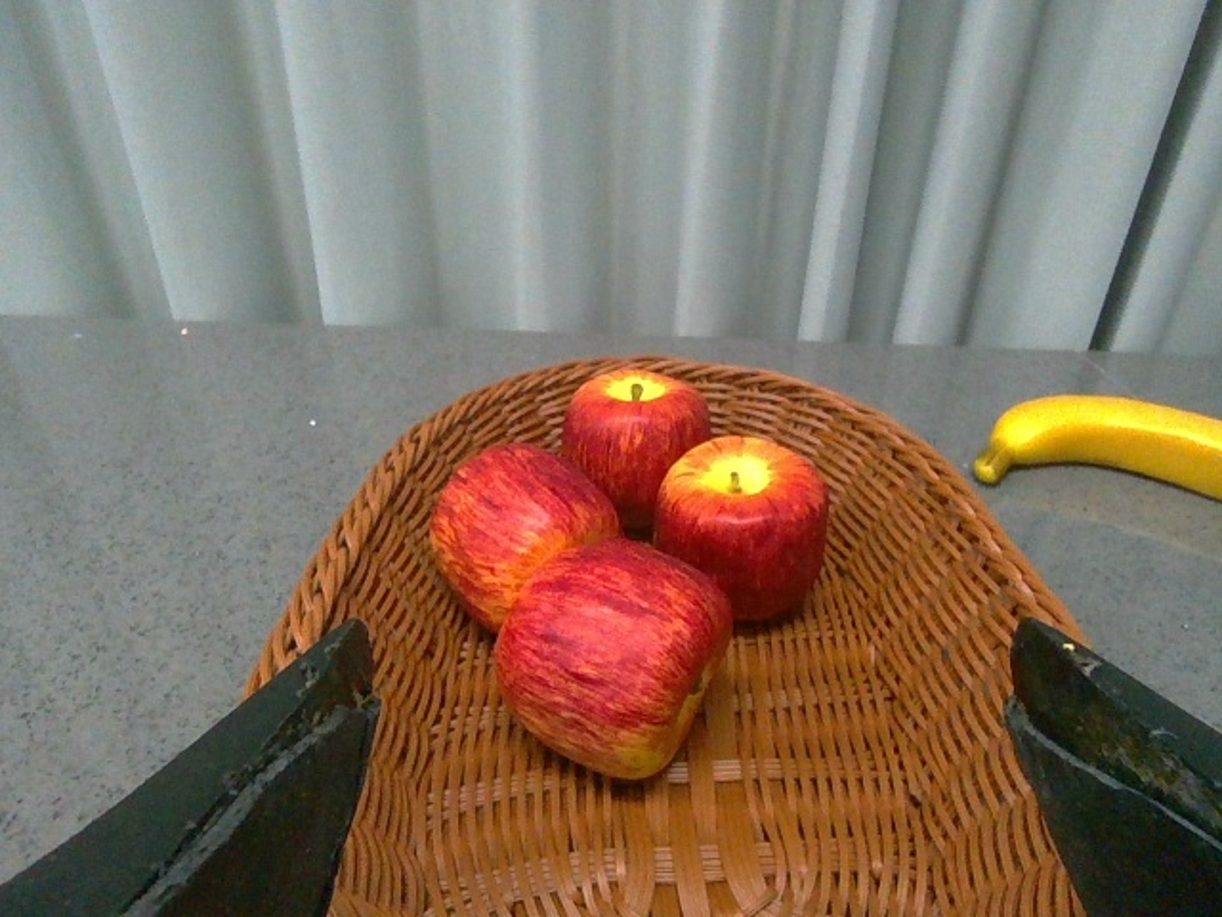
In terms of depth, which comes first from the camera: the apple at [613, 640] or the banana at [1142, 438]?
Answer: The apple is closer to the camera.
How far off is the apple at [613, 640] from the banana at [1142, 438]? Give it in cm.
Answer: Estimated: 37.3 cm.
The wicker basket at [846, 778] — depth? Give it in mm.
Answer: 246 mm or so.
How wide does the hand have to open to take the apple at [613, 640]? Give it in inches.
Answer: Best guess: 2.4 in.
